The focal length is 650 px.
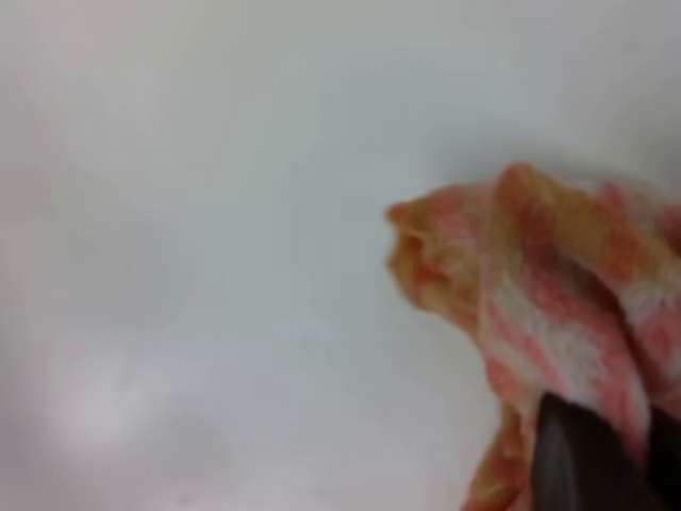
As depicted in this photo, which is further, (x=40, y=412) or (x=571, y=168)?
(x=40, y=412)

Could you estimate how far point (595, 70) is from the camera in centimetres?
16.3

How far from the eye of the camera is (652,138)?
15.6 cm

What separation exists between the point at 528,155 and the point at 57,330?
0.173 metres

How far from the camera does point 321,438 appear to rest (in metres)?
0.187

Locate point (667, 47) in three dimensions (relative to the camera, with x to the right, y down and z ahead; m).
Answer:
(0.081, -0.054, 0.156)

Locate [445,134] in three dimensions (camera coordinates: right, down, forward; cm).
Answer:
(3.2, -3.8, 17.8)

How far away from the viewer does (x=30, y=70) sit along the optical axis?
25.6cm

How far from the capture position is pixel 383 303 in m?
0.182

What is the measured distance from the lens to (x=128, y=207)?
22.7 centimetres

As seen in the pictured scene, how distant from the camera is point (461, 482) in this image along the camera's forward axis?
6.64 inches

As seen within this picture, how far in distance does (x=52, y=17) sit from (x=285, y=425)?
0.183 m

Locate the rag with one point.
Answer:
(553, 289)

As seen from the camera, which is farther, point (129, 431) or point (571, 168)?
point (129, 431)

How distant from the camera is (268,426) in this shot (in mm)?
195

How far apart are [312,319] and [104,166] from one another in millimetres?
101

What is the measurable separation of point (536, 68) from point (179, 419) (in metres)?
0.149
